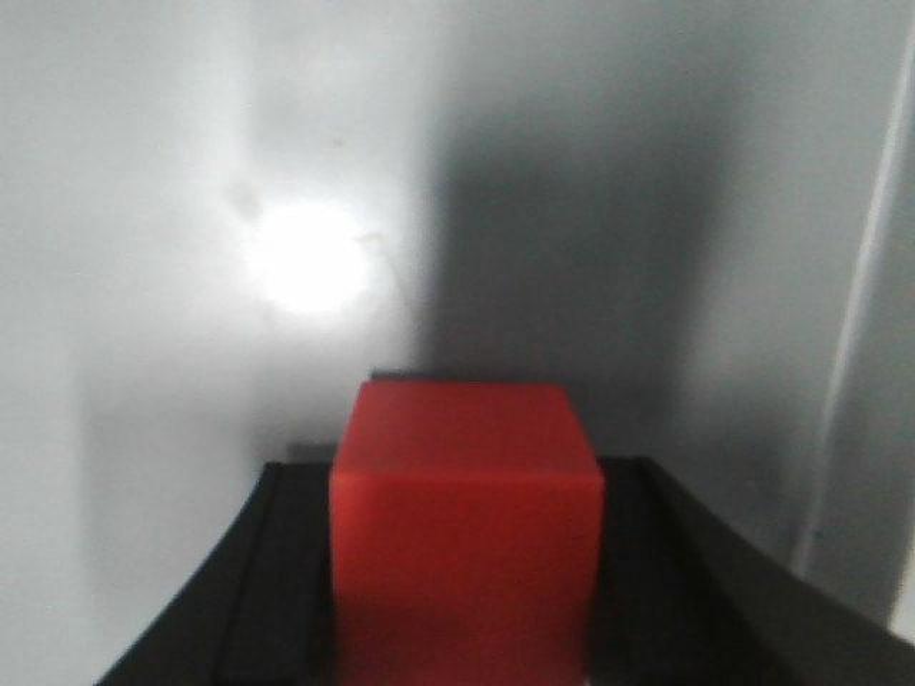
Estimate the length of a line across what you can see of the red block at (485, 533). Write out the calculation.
Physical size ≈ 3.4 cm
Edge pixels: (332, 533), (598, 533)
Size in the image = 598 - 332 = 266 px
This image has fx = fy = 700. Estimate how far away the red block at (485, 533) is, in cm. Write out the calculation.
Distance from the camera = focal length · physical size / size in the image = 700 · 3.4 / 266 = 8.9 cm
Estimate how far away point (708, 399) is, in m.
0.137
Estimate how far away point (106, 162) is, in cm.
12.9
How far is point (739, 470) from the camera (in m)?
0.140
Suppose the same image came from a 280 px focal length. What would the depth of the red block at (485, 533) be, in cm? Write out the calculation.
Distance from the camera = focal length · physical size / size in the image = 280 · 3.4 / 266 = 3.6 cm
